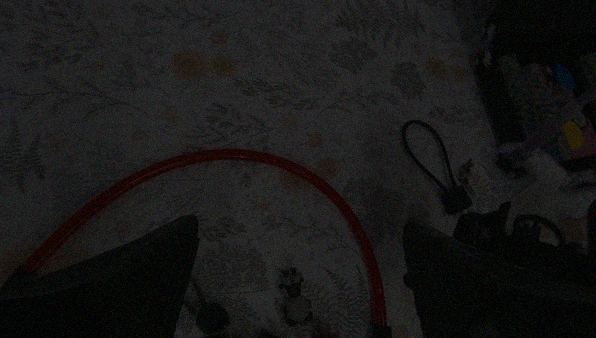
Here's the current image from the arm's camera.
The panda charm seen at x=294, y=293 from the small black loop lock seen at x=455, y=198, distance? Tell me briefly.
Around 24.6 centimeters, point to point.
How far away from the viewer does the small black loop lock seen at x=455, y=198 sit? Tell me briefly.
Roughly 44.4 centimeters.
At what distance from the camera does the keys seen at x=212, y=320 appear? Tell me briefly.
Somewhere near 32.9 centimeters.
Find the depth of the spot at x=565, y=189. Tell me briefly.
Around 52.7 centimeters.
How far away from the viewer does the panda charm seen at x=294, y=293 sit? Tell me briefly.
35.8 centimeters from the camera.
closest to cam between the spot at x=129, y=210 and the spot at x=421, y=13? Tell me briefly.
The spot at x=129, y=210, I think.
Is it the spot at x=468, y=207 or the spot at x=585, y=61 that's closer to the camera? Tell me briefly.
The spot at x=468, y=207, by the look of it.
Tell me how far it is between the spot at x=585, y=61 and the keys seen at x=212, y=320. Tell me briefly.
Just about 70.0 centimeters.
